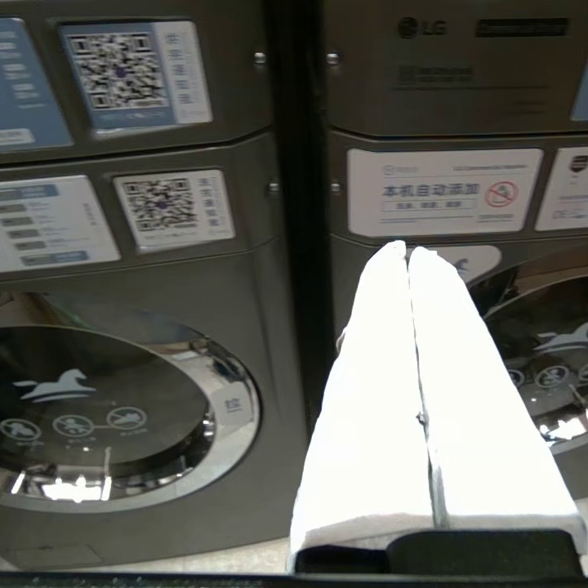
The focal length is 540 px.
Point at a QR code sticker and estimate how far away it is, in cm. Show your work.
Position in the image: (116, 58)
Edge pixels: (78, 72), (162, 68)
Size in the image = √((162 − 78)² + (72 − 68)²) = 84 px
Physical size ≈ 6.5 cm
Distance from the camera = focal length × physical size ÷ size in the image = 540 × 6.5 ÷ 84 = 41.8 cm
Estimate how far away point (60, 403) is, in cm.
75.9
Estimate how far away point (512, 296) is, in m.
0.71
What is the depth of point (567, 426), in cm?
99.0
